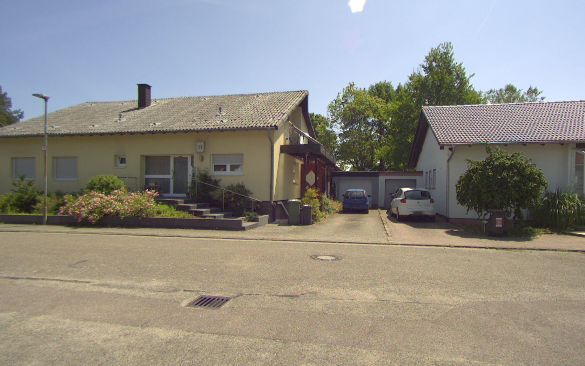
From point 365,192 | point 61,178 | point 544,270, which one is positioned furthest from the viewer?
point 365,192

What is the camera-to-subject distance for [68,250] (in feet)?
25.2

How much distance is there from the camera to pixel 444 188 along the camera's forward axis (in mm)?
16537

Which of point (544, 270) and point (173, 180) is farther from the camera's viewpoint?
point (173, 180)

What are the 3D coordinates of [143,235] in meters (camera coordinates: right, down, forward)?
(-4.54, 1.53, 10.39)

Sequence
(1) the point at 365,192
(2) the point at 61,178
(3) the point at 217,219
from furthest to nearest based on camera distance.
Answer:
(1) the point at 365,192, (2) the point at 61,178, (3) the point at 217,219

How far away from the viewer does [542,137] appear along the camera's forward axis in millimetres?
14913

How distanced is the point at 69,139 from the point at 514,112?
23.5 metres

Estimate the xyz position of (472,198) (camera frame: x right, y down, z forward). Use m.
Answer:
(6.59, 0.55, 12.78)

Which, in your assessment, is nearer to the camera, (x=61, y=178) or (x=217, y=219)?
(x=217, y=219)

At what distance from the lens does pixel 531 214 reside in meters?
14.3

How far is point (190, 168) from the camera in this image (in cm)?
1603

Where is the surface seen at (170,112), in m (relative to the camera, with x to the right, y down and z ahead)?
(-6.71, -3.70, 18.89)

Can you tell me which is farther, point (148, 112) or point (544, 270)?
point (148, 112)

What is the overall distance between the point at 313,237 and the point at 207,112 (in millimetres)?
10543

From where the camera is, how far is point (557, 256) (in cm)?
828

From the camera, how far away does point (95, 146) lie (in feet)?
58.2

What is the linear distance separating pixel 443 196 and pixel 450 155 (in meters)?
2.07

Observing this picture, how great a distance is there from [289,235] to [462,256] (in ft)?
16.1

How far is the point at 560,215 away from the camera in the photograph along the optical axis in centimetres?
1343

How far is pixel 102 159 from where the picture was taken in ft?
57.8

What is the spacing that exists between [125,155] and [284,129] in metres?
8.17

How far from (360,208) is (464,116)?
805cm
